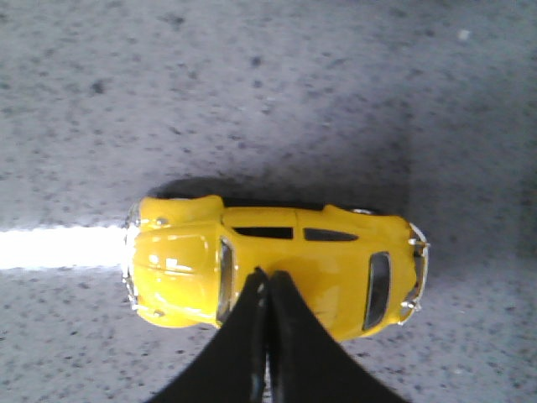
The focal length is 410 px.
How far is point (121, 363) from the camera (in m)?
0.175
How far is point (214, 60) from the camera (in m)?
0.157
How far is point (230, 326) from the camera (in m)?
0.086
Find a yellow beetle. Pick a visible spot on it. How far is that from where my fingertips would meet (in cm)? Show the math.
Where the fingertips would meet: at (273, 304), depth ≈ 11.7 cm
Yellow beetle: at (355, 262), depth ≈ 13.1 cm
Ahead = object depth - fingertip depth = 13.1 - 11.7 = 1.4 cm
Right of the fingertips ≈ 2.6 cm
Down from the fingertips ≈ -1.0 cm
Total distance = sqrt(ahead^2 + right^2 + down^2) = sqrt(1.4^2 + 2.6^2 + (-1.0)^2) = 3.1 cm
